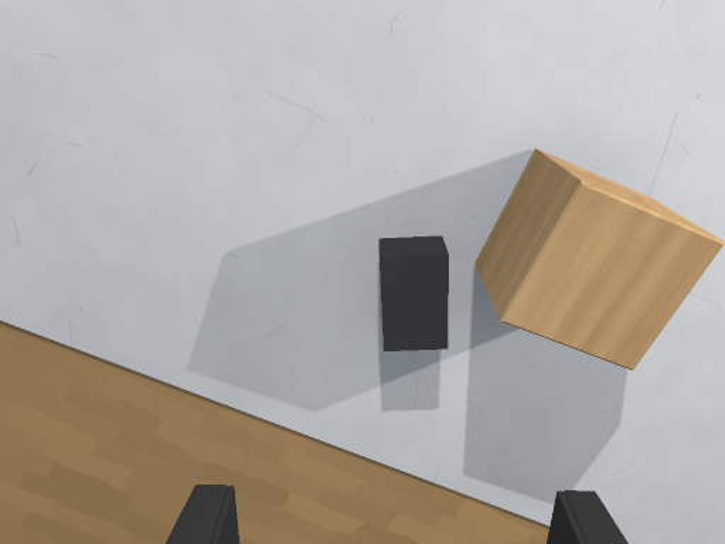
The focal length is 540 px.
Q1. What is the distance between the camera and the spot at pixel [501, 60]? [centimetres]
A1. It's 22.4 cm away.

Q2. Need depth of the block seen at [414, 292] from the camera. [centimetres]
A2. It's 24.1 cm away.

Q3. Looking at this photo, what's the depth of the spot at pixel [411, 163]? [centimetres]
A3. Somewhere near 24.2 cm.

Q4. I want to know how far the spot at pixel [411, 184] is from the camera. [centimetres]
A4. 24.6 cm or so.

